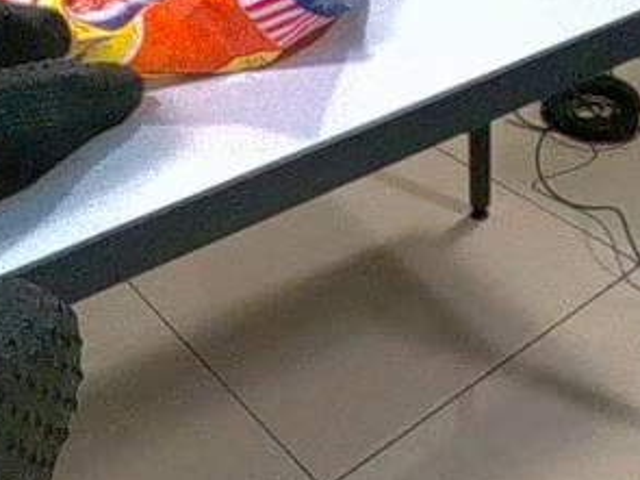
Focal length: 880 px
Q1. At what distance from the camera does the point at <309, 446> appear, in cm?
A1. 98.6

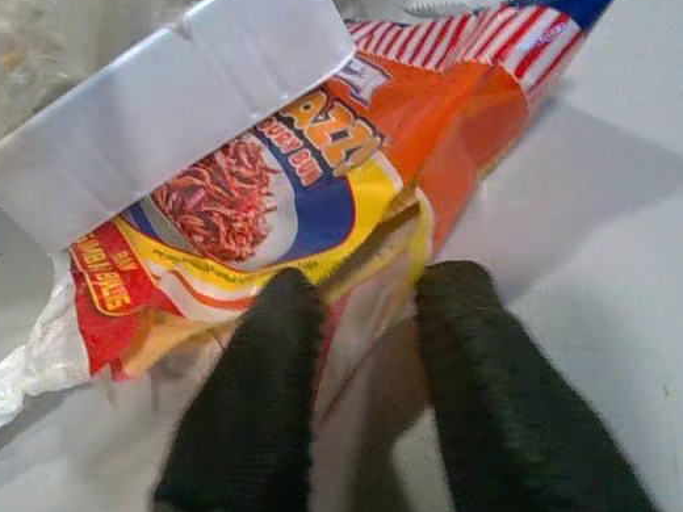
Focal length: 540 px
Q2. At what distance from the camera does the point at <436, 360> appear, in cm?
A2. 8.4

